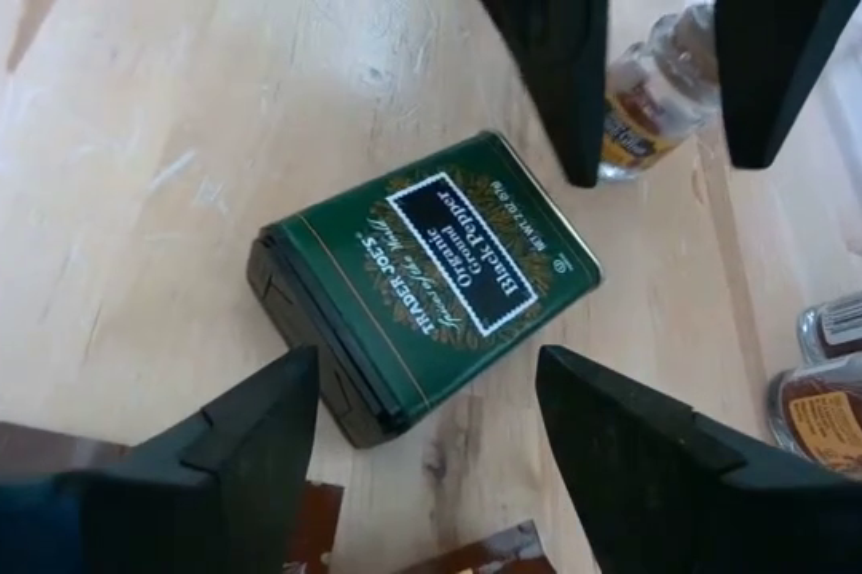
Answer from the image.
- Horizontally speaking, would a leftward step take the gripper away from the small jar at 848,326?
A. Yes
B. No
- A.
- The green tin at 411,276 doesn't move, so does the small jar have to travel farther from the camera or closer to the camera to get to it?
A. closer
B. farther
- A.
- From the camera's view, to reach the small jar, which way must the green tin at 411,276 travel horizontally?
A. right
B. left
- A.
